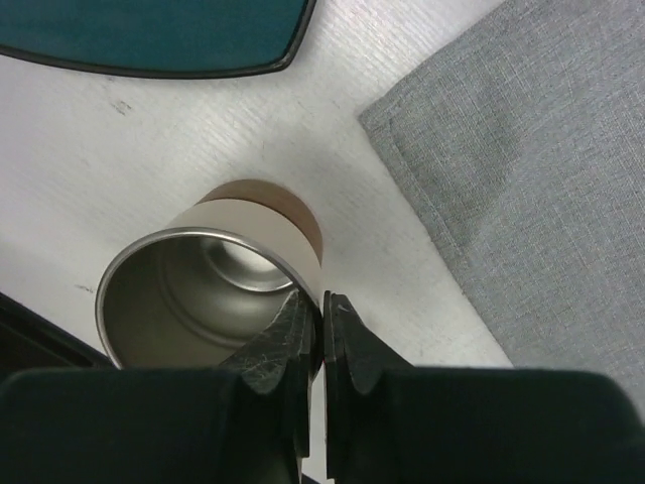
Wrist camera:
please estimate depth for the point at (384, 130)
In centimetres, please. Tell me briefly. About 18.4cm.
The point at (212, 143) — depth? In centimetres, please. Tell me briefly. Somewhere near 19.0cm.
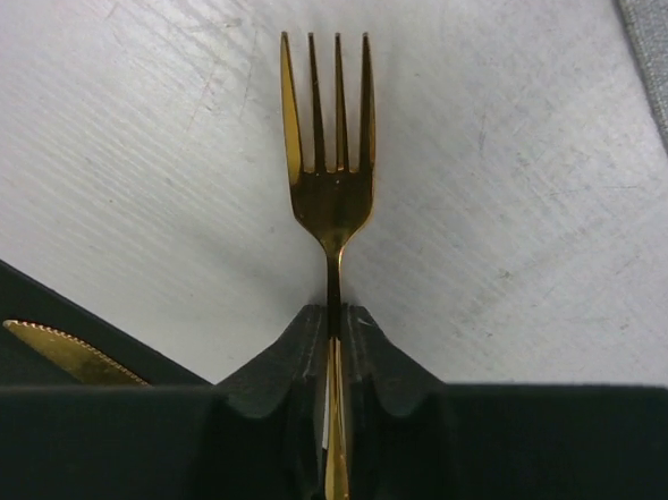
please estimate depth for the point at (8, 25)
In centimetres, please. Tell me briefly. About 11.0cm.
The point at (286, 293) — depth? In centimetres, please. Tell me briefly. Somewhere near 14.9cm.
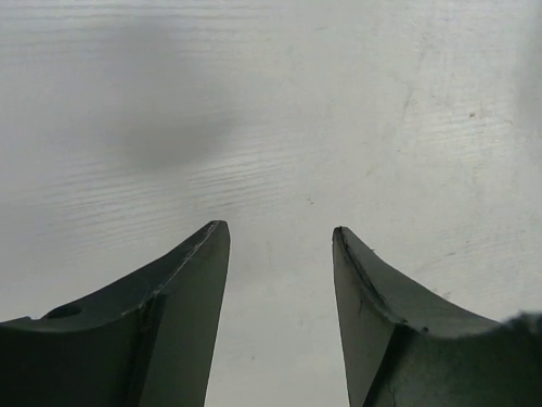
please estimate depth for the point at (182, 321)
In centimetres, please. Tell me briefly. About 9.8cm.
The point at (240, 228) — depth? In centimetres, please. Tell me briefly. Somewhere near 23.8cm.
